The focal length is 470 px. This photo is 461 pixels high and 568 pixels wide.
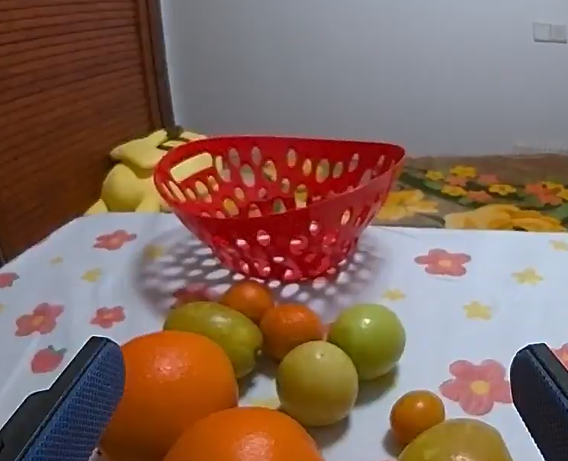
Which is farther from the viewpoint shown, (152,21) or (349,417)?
(152,21)

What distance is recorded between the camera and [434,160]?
151.0 cm

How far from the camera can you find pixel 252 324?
1.022 feet

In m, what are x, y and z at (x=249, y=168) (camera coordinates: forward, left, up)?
(0.558, 0.041, 0.073)

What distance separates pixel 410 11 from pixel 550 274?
1.917 m

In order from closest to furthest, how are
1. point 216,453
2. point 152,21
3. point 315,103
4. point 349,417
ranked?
point 216,453
point 349,417
point 152,21
point 315,103

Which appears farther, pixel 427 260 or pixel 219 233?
pixel 427 260

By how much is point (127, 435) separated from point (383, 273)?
0.288m

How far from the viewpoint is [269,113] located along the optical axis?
2.385 metres

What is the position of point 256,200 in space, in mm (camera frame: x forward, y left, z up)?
(545, 32, 35)

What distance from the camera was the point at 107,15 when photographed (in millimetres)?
1159

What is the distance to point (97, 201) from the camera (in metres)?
1.176

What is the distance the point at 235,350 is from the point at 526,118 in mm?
2173

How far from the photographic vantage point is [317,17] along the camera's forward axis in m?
2.088

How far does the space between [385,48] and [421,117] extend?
1.256ft

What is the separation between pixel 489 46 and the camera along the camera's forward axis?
1912 millimetres

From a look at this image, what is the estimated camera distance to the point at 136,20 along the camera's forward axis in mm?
1292

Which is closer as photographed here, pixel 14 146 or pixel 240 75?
pixel 14 146

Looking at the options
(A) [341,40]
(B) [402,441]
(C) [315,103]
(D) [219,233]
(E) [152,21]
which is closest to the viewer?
(B) [402,441]

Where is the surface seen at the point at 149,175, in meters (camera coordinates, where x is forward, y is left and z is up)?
(1.152, 0.341, 0.136)

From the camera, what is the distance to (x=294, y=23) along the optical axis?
213.0 cm

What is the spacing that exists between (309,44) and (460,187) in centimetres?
122.3

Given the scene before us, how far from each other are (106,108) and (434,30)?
152.2 cm
